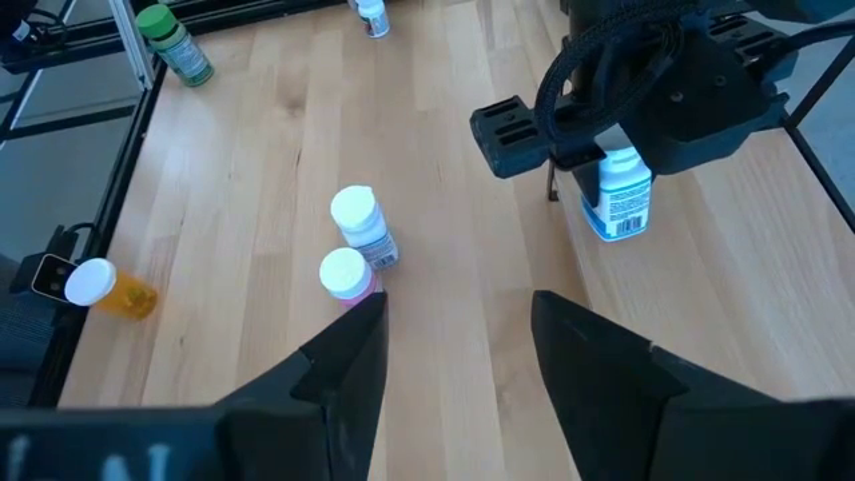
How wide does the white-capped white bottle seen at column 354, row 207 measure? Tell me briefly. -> It measures about 3.7 cm.
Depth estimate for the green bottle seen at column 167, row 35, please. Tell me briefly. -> Approximately 55.5 cm.
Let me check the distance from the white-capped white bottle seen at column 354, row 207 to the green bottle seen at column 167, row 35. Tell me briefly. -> Approximately 41.3 cm.
